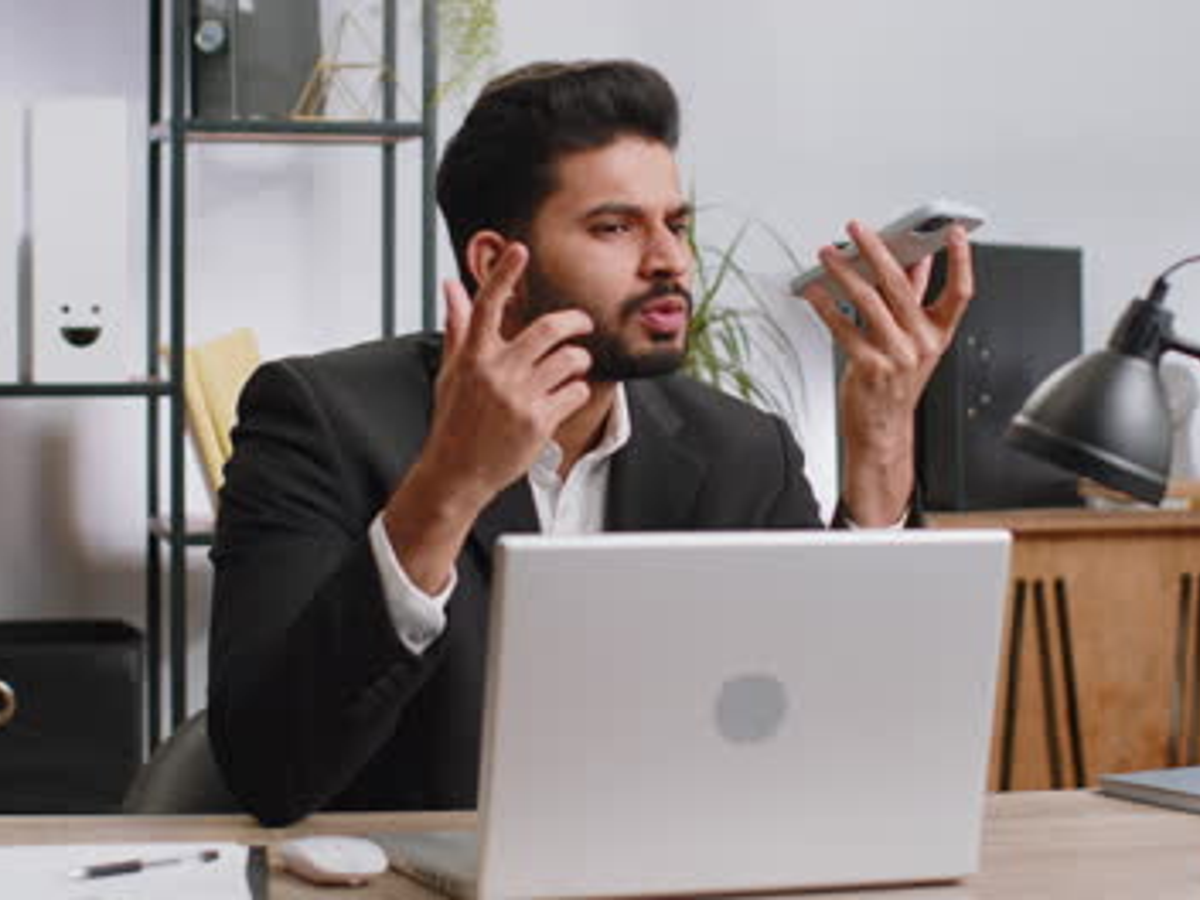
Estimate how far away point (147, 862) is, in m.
1.444
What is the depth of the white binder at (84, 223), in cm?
304.3
